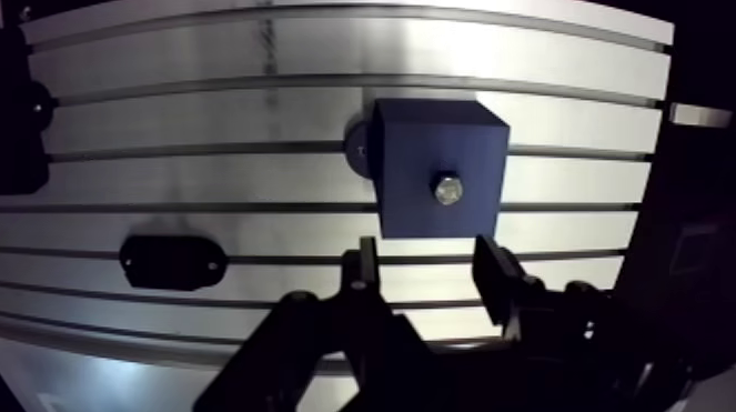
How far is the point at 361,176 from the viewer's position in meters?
0.31

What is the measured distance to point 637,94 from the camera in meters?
0.30

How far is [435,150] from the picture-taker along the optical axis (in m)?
0.24

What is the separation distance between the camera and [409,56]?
0.28m

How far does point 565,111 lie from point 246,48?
0.800ft

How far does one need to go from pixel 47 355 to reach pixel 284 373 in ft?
1.60

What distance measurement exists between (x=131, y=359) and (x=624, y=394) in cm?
45.9

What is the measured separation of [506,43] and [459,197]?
125mm

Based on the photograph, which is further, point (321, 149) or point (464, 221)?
point (321, 149)

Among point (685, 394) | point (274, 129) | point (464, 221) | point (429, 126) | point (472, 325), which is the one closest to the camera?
point (685, 394)

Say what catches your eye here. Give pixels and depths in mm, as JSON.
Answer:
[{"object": "blue block", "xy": [416, 141], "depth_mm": 238}, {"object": "bolt", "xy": [446, 189], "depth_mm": 244}]

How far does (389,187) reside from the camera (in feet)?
0.82

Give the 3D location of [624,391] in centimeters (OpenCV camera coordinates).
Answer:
(7.0, 5.0, 9.3)

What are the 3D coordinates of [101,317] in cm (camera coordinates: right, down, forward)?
(-28.4, 11.9, 38.0)

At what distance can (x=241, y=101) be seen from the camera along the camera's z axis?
11.48 inches

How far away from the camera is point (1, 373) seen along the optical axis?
1.353ft

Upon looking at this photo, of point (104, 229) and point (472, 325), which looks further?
point (472, 325)

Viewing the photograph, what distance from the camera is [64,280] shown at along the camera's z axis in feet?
1.18
